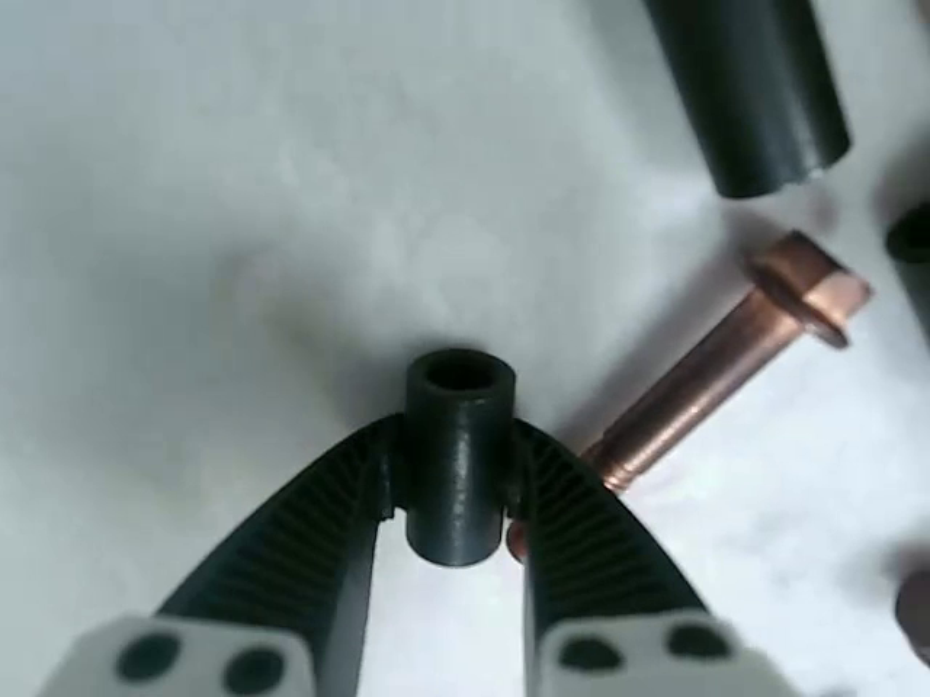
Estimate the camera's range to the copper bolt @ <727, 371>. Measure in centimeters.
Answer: 12.8
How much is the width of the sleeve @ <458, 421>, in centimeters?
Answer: 2.1
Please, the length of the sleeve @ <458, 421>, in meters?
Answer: 0.045
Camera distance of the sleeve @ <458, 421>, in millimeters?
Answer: 121
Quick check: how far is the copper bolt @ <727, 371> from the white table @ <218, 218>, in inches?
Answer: 4.2
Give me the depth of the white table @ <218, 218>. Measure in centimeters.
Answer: 13.6
